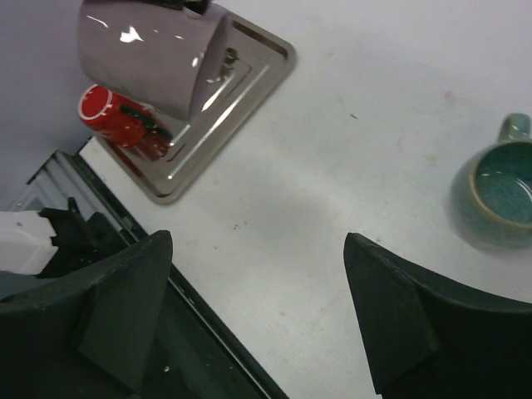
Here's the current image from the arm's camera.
To bring the tool in line with the green mug near (501, 187), nudge it right.
In the pointing direction, the distance still to close between the jaws and the green mug near (501, 187) is 17.5 cm.
